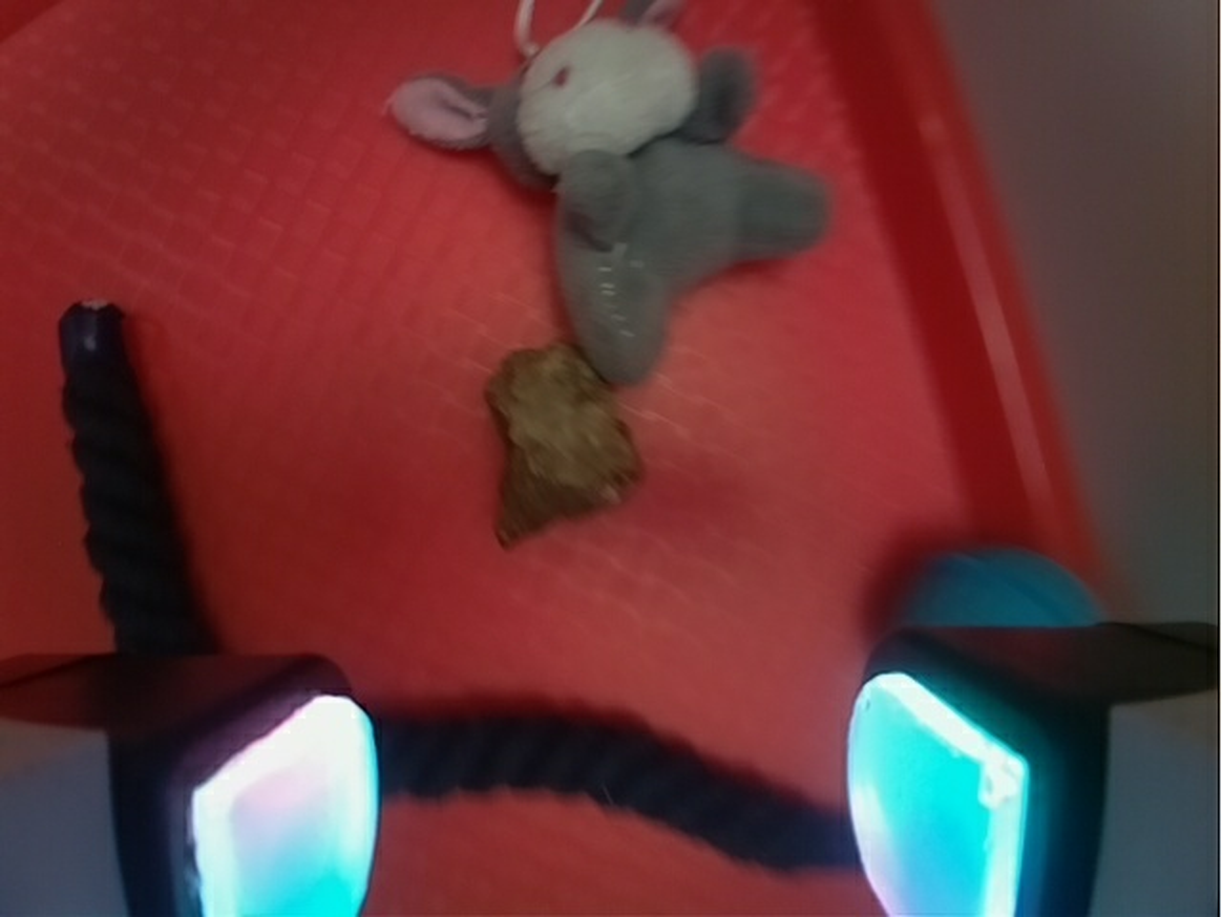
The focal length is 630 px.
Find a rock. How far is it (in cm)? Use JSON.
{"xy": [558, 444], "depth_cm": 12.3}
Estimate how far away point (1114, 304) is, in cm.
15.3
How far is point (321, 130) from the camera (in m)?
0.139
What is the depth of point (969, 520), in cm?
15.4
